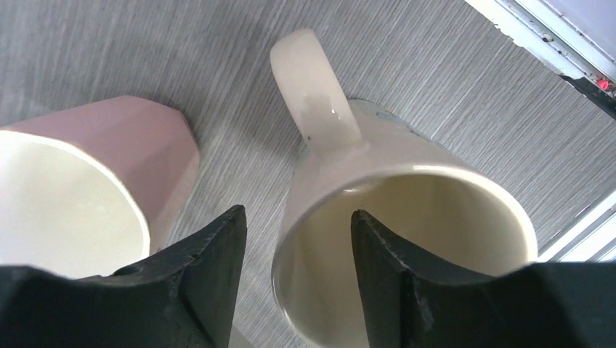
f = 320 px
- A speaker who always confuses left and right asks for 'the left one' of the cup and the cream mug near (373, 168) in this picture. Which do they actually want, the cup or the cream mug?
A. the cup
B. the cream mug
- B
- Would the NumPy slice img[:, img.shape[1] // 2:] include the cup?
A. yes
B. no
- B
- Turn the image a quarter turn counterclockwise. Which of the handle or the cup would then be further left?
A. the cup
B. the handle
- B
